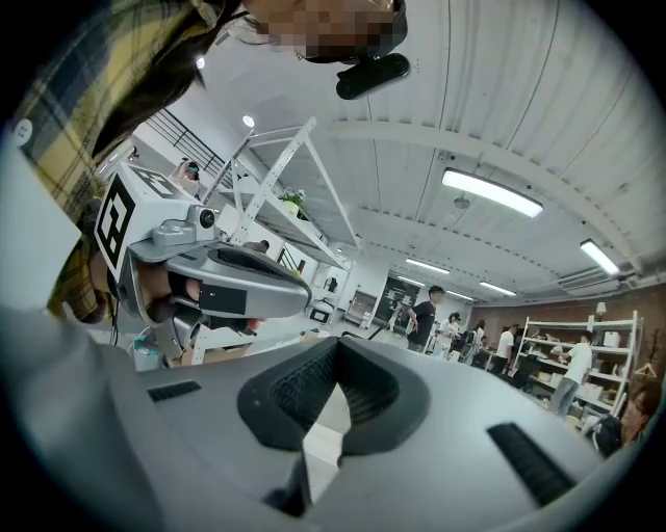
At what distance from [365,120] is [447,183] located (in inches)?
45.62

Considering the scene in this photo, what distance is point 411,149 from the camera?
151.8 cm

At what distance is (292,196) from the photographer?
947 mm

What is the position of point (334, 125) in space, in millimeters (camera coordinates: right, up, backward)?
(-10, 1695, -1546)

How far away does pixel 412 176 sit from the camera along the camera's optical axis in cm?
191.6

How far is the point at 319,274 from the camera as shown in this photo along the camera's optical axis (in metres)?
2.648

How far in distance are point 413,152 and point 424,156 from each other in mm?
136

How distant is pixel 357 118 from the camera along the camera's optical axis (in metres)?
1.418

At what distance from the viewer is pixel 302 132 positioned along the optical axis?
732 millimetres

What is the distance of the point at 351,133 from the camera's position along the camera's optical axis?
4.851 feet

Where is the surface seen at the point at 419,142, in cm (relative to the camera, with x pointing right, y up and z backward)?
(83.9, 120.9, -122.2)

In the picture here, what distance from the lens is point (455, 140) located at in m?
1.078

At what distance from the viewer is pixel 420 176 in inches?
72.87

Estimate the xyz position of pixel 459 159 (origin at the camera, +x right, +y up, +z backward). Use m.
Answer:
(1.413, 1.197, -1.315)

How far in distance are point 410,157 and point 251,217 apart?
199.8 cm

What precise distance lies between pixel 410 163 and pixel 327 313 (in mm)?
2261
